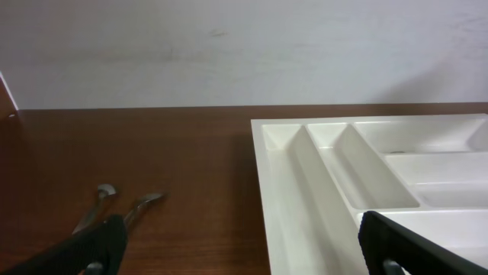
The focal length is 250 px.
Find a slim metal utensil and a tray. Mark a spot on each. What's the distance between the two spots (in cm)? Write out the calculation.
Slim metal utensil: at (107, 190), depth ~ 35.4 cm
Tray: at (321, 186), depth ~ 33.1 cm
Difference in the image plane ~ 30.0 cm
Depth difference = 35.4 - 33.1 = 2.3 cm
Straight-line distance = sqrt(difference in the image plane**2 + depth difference**2) = sqrt(30.0**2 + 2.3**2) = 30.1 cm
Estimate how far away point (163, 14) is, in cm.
52.3
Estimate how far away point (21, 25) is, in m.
0.525
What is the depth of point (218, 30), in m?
0.540
